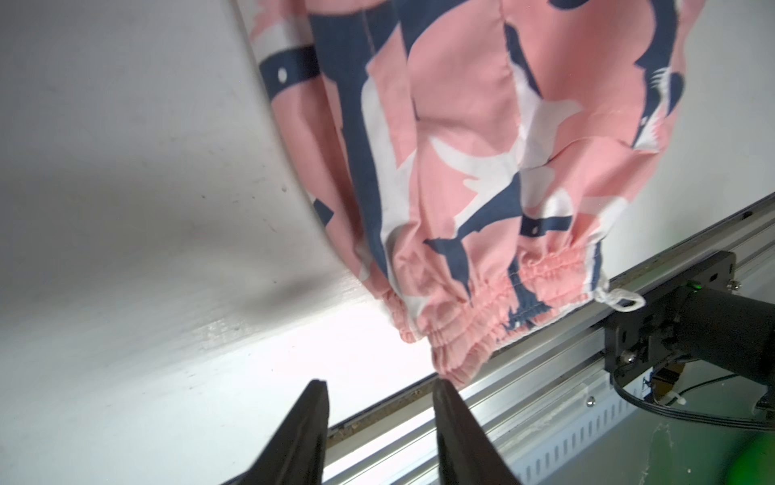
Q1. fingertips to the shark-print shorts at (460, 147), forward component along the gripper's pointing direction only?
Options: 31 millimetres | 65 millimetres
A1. 65 millimetres

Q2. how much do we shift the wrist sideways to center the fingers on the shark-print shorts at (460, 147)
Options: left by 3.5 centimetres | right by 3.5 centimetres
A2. right by 3.5 centimetres

